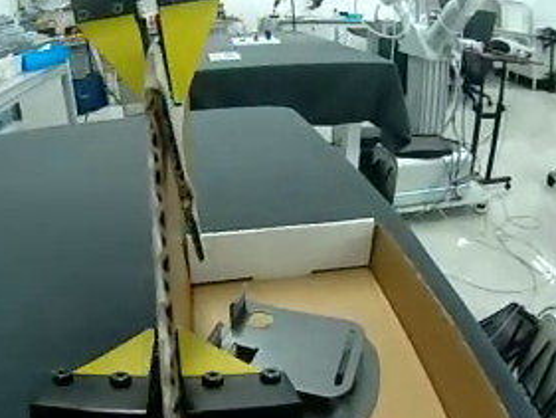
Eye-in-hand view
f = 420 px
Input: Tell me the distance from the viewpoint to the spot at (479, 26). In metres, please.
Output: 3.158 m
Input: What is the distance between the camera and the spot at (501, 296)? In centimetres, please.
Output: 139.7 cm
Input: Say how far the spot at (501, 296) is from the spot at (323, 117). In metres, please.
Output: 0.947 m
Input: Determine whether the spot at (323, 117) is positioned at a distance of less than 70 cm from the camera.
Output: nope
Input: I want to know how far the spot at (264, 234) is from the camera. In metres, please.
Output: 0.281 m
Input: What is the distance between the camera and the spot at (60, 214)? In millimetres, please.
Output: 394 mm
